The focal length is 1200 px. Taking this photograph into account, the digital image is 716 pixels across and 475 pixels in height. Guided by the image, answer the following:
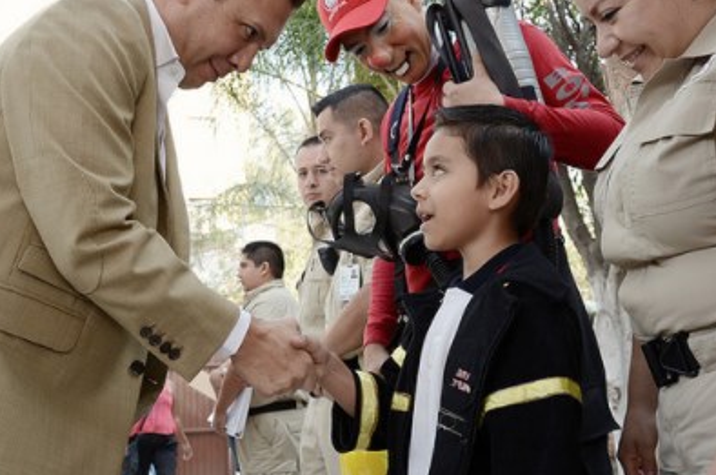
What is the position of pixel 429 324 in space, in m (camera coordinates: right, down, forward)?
(0.17, 0.20, 2.77)

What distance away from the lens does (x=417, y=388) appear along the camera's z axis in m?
2.66

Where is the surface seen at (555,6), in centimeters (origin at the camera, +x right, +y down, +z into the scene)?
(123, -145, 744)

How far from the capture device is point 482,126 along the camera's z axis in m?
2.72

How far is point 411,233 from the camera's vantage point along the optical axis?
3.08 m

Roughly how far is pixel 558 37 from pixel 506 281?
216 inches

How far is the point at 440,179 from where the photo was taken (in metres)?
2.71

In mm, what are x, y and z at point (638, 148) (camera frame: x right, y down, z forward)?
(500, -159, 2110)

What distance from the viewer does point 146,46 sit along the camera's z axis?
7.87 feet

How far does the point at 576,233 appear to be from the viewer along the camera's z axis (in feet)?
24.2

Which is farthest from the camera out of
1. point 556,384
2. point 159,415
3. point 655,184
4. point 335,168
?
point 159,415

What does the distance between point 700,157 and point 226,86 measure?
970 cm

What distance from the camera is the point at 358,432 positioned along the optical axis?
272 centimetres

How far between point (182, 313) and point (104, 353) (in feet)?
0.60

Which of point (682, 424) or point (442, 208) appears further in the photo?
point (442, 208)

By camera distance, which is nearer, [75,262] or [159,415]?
[75,262]

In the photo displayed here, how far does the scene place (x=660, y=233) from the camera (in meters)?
2.02

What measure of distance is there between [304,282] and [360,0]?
8.37 feet

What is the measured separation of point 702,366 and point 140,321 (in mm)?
1021

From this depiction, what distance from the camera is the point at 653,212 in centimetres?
203

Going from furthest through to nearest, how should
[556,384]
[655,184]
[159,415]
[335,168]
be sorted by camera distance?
[159,415], [335,168], [556,384], [655,184]

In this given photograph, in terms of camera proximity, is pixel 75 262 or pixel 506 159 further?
pixel 506 159

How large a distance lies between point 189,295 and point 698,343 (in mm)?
944
